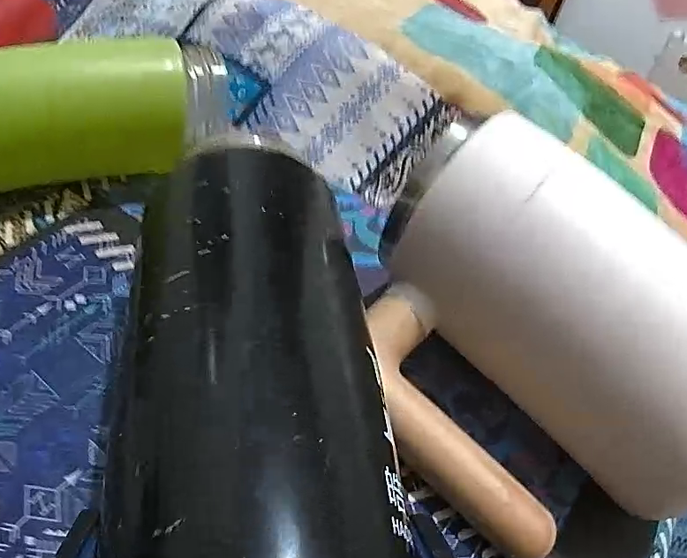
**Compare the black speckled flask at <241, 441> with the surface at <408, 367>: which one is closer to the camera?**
black speckled flask at <241, 441>

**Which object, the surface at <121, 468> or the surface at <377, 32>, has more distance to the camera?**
surface at <377, 32>

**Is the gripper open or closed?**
The gripper is open, with its dark tips spread apart at the bottom edge.

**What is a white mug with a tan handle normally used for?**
It is normally used for holding and drinking beverages.

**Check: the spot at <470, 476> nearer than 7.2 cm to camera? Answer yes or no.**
no

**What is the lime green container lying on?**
On patterned cloth

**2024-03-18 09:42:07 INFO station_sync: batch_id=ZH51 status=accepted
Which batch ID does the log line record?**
The log line records batch ID ZH51.

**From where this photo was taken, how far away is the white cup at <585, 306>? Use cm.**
14.7

